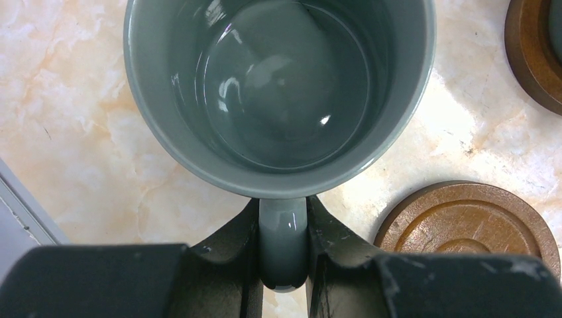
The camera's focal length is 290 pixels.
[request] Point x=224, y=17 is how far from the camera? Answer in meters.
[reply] about 0.136 meters
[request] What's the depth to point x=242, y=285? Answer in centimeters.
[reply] about 6.4 centimeters
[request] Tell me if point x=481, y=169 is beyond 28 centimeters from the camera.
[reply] no
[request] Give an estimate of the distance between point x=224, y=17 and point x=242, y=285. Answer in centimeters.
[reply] about 12.2 centimeters
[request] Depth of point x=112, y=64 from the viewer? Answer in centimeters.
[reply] about 18.2 centimeters
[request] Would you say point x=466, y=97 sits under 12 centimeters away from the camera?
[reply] no
